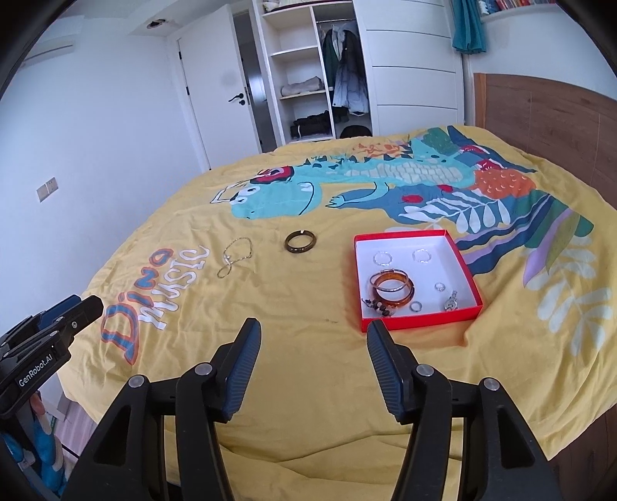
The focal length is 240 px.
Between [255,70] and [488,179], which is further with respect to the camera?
[255,70]

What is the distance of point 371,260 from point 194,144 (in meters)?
2.562

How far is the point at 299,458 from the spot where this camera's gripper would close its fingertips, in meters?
0.224

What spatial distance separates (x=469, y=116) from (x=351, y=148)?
3.577 feet

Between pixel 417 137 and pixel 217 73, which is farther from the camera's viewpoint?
pixel 217 73

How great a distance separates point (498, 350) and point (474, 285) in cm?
11.9

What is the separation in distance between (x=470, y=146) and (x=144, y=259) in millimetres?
1343

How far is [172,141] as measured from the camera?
1847 millimetres

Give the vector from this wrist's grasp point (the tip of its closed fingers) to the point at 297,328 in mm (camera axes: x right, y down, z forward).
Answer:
(-28, 70, 245)

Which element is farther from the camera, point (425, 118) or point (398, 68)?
point (425, 118)

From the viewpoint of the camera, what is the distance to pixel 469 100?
1149 millimetres

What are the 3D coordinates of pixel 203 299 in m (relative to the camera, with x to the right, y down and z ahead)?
(-0.232, 0.077, 0.458)

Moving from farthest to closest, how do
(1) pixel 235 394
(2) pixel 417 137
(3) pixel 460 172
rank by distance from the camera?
(2) pixel 417 137
(3) pixel 460 172
(1) pixel 235 394

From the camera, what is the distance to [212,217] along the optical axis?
749 millimetres

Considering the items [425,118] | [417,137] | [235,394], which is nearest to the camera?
[235,394]

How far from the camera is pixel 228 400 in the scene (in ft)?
0.210

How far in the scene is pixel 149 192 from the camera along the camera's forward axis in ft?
5.432

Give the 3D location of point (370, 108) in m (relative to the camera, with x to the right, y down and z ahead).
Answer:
(0.392, -1.082, 1.380)

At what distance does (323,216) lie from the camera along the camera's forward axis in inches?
24.82

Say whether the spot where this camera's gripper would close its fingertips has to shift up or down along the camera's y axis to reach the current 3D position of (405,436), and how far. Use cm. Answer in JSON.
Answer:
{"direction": "down", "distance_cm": 17.6}

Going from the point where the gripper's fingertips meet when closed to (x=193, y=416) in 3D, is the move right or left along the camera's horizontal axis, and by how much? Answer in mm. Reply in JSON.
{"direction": "left", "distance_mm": 35}

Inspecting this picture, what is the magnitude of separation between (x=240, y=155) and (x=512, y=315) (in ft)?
7.587

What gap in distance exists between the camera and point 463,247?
0.447 meters

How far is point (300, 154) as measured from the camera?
1.124 m

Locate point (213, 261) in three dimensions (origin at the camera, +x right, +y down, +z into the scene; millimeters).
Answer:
(-254, -2, 562)

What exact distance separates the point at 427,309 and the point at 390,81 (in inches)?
63.26

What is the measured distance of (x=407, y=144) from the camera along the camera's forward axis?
101.9 cm
